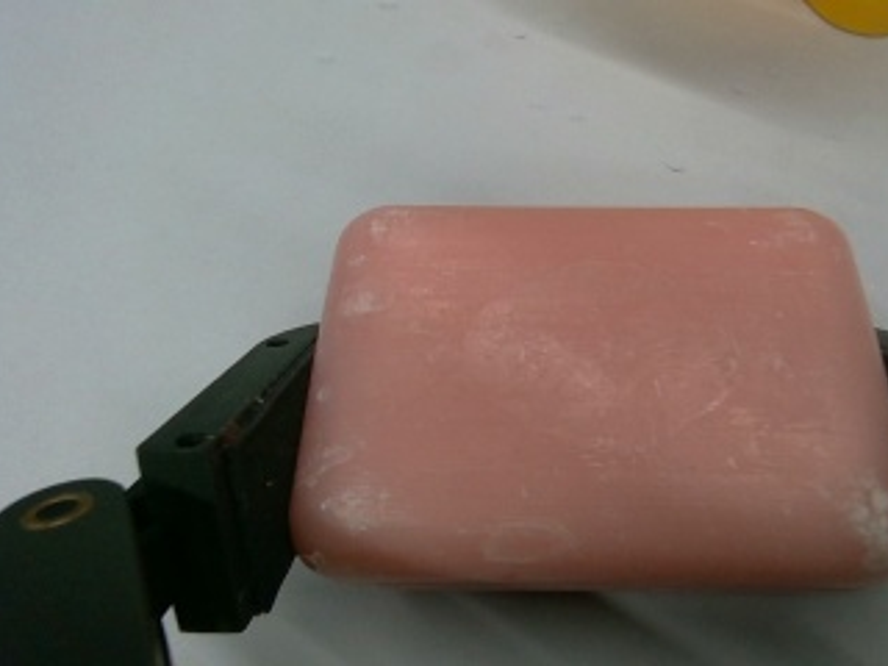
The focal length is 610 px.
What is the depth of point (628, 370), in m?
0.07
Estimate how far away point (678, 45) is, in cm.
14.3
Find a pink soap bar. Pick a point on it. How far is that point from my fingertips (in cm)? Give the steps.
Where the fingertips would meet: at (582, 367), depth: about 11.2 cm
Pink soap bar: at (603, 420), depth: about 6.9 cm
Ahead = object depth - fingertip depth = 6.9 - 11.2 = -4.3 cm
Right of the fingertips: about -0.1 cm
Down from the fingertips: about 0.3 cm
Distance = sqrt(ahead^2 + right^2 + down^2) = sqrt((-4.3)^2 + (-0.1)^2 + 0.3^2) = 4.3 cm
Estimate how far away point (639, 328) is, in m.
0.07
